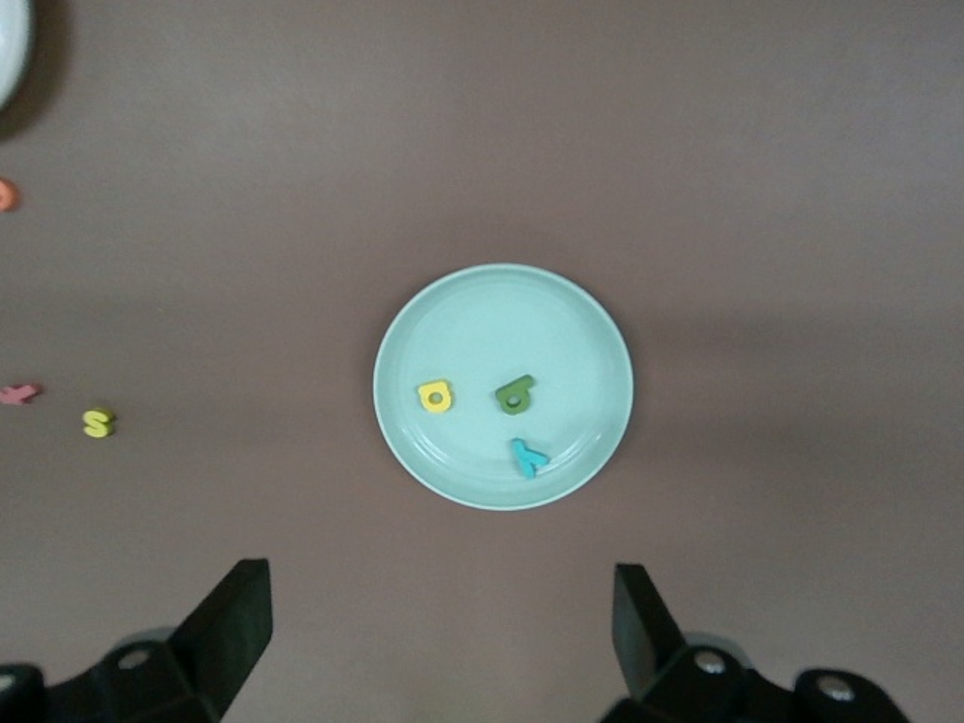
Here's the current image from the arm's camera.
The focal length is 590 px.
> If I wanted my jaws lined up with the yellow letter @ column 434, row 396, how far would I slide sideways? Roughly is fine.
It comes to 3 cm to the left.
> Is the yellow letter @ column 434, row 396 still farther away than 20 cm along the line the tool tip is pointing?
yes
